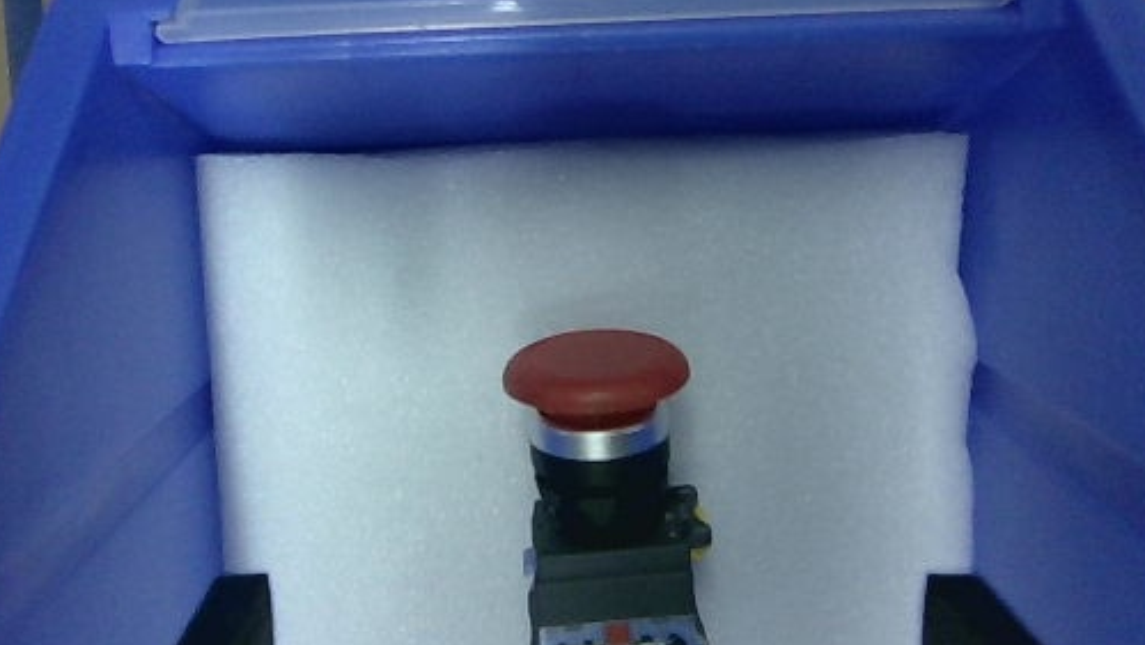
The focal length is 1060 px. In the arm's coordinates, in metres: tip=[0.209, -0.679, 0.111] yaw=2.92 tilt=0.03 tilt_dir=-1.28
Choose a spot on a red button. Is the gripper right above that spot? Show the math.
Red button: pixel (588, 379)
Where the gripper would land: (593, 480)
Offset right in the picture: about 0.000 m
Offset up in the picture: about 0.020 m
Picture right, in the arm's axes = (cos(yaw), sin(yaw)) = (cos(2.92), sin(2.92)) = (-0.976, 0.220)
Picture up, in the arm's axes = (-sin(yaw), cos(yaw)) = (-0.220, -0.976)
Move = offset right * picture right + offset up * picture up = 0.000 * (-0.976, 0.220) + 0.020 * (-0.220, -0.976) = (-0.004, -0.020) m
Target = tip + move = (0.209, -0.679) + (-0.004, -0.020) = (0.205, -0.699) m
Length of the move = sqrt((-0.004)^2 + (-0.020)^2) = 0.02040 m
Lined up (within 0.02 m)? 0.02040 >= 0.02, so no
